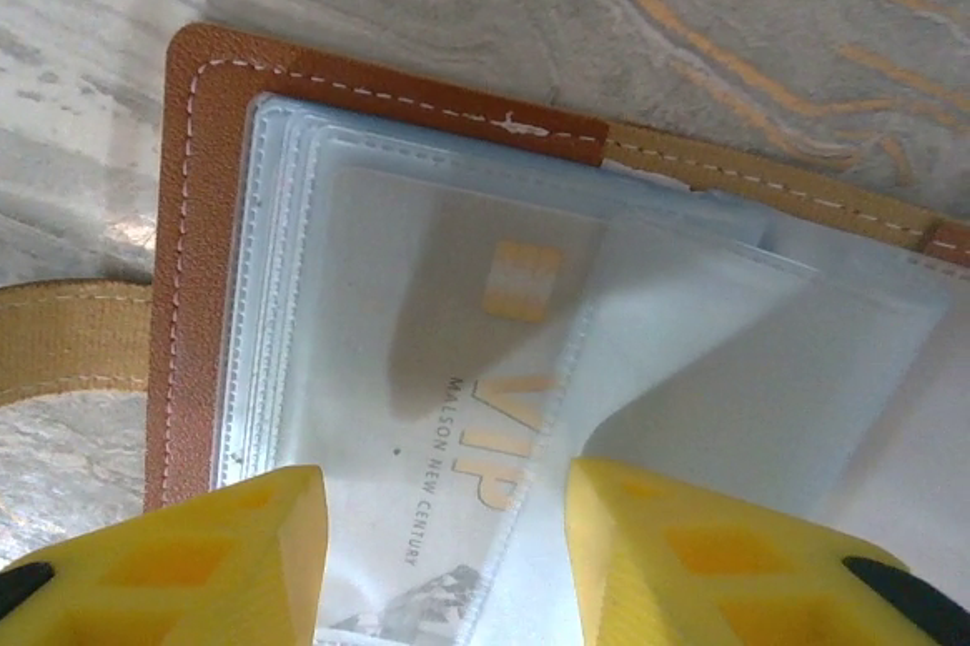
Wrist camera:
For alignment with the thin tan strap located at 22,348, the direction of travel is left.
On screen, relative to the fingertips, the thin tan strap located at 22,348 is higher.
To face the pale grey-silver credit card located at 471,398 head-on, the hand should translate 0 centimeters to the right and 1 centimeter up.
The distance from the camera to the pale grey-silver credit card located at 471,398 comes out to 9 centimeters.
